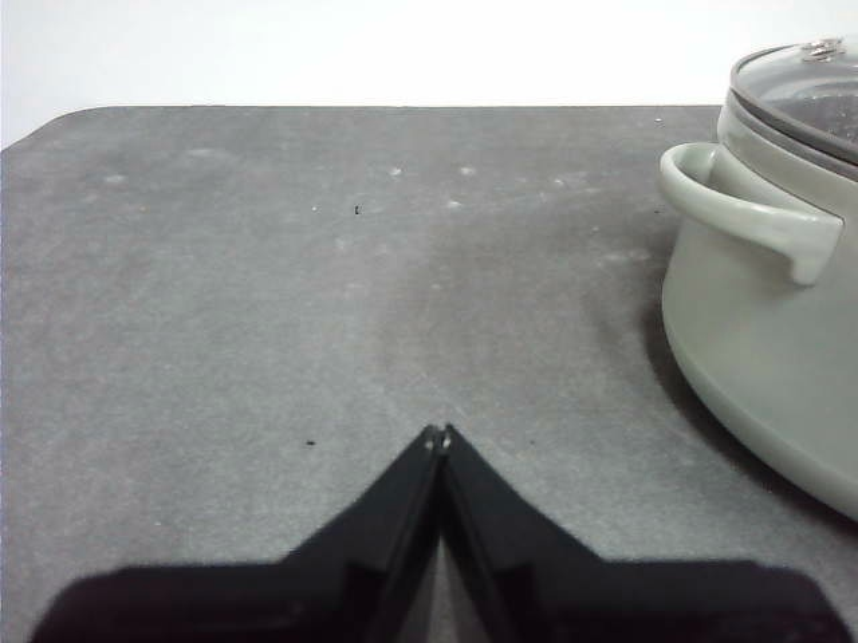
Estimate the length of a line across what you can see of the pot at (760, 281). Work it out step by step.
Physical span ≈ 17.6 cm
Edge pixels: (758, 54), (758, 456)
Span in pixels = 456 - 54 = 402 px
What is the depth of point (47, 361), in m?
0.32
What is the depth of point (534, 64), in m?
0.69
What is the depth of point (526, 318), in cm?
35.7
